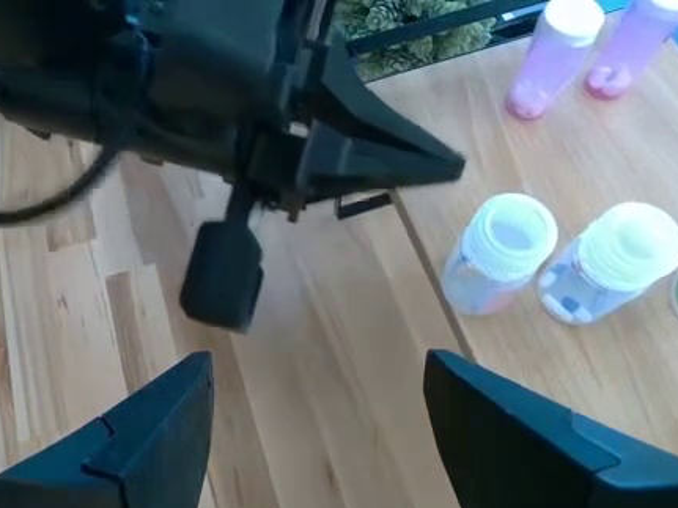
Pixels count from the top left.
Depth-wise, along the approach, the ribbed white cap at column 631, row 252 lies in front of the fingers by four inches.
The pink bottle at column 571, row 29 lies roughly nine inches from the fingertips.
The ribbed white cap at column 631, row 252 lies to the gripper's right.
